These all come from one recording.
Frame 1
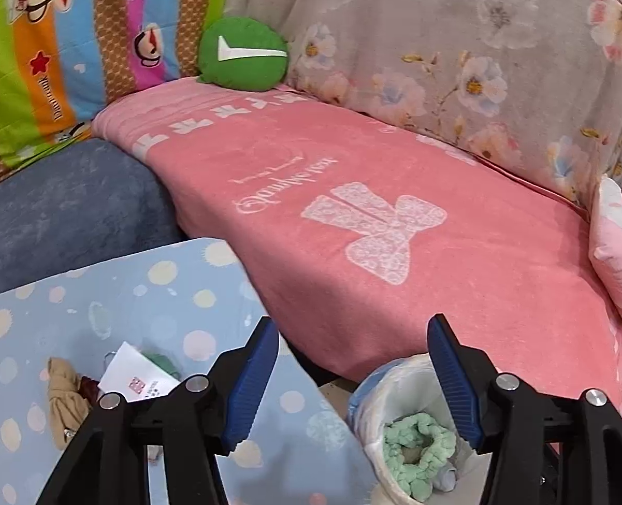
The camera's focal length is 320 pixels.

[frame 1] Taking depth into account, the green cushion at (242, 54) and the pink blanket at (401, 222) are 89.5 centimeters apart.
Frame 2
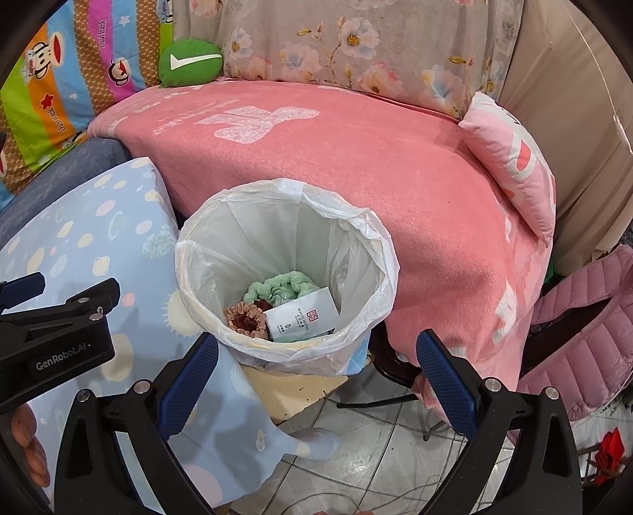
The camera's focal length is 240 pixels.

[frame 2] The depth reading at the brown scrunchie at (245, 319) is 36.6 centimeters.
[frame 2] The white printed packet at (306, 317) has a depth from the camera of 38.3 centimeters.
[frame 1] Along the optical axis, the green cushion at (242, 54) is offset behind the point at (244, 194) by 41.2 centimeters.
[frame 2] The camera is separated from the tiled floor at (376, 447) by 72.2 centimeters.
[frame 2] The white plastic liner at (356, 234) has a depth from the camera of 32.3 centimeters.
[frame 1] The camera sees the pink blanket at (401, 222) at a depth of 58.7 centimeters.
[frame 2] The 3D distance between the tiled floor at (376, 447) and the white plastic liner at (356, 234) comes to 84.6 centimeters.
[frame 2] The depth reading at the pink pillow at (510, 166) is 39.6 centimeters.
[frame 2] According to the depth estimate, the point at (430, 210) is 31.9 centimeters from the camera.
